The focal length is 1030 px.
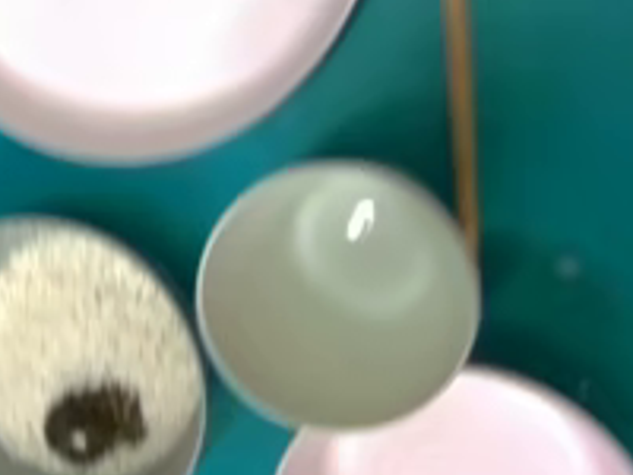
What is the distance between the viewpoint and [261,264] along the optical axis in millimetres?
292

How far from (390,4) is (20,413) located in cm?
20.8

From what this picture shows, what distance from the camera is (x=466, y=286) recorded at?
0.285 meters

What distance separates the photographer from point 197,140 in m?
0.354

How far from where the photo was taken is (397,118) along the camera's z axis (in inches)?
14.17

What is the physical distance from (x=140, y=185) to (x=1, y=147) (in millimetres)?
59

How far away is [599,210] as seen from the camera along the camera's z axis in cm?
35.6

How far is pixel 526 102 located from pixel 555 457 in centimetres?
11.7

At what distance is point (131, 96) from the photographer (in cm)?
37.0

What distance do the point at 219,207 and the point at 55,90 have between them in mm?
76

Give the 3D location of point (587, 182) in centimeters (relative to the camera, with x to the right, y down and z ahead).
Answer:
(8.5, -1.9, 35.5)

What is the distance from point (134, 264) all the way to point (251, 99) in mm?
76

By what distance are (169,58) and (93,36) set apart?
0.101 ft

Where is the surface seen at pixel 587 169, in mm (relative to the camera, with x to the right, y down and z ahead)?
(85, -23, 354)

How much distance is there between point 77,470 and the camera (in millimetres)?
392

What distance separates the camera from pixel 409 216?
283 mm

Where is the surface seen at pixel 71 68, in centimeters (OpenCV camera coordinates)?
(-9.1, -6.3, 37.2)

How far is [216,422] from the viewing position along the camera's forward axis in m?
0.394
